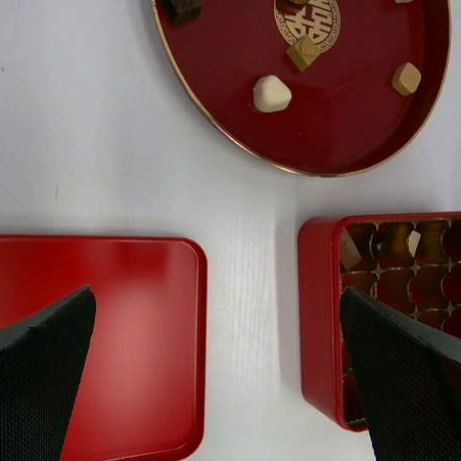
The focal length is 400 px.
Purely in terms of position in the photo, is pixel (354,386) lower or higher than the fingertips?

lower

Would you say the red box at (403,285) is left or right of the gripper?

right

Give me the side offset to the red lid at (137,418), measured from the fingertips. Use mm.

left 68

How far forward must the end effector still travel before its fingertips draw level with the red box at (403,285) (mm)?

128

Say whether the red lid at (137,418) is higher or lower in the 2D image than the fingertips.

lower

